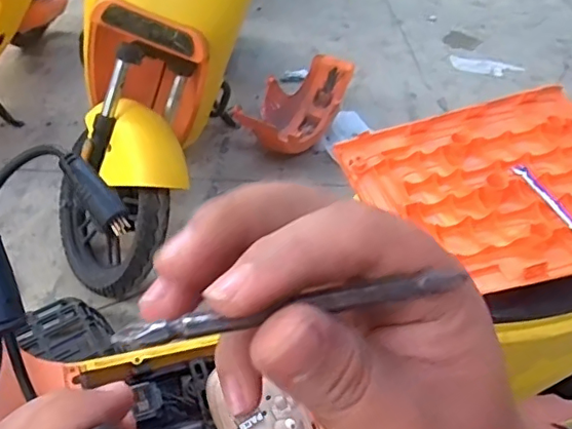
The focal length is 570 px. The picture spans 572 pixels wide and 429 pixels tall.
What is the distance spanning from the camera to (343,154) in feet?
2.214

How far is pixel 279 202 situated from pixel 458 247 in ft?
1.453

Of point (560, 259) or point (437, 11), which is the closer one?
point (560, 259)

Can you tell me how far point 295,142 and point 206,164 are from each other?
280 millimetres

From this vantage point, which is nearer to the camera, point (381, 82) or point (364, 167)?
point (364, 167)

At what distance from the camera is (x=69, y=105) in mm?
1709

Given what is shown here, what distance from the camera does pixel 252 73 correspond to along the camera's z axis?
6.308 feet

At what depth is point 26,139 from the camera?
1.630 metres

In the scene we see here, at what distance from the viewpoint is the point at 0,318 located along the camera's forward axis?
19.9 centimetres

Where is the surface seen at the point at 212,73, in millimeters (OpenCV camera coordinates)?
(-153, -292, 1177)

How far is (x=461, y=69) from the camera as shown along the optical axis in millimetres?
2157

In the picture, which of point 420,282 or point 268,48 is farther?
point 268,48

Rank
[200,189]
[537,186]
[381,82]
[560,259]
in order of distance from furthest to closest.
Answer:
[381,82] → [200,189] → [537,186] → [560,259]

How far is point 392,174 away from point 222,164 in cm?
101.5

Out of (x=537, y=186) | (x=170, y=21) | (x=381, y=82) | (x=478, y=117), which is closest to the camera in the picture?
(x=537, y=186)

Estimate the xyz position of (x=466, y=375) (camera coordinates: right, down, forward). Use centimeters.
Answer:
(5.2, 4.7, 17.0)

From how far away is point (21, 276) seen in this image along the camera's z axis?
1267 mm

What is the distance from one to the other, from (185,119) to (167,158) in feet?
0.579

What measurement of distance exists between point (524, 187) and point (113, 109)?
30.80 inches

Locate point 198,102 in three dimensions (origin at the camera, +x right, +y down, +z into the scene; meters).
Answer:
(-0.188, -0.242, 1.225)

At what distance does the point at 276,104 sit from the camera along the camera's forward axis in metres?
1.720

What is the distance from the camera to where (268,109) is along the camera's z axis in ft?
5.632

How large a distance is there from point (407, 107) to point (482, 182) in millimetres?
1400
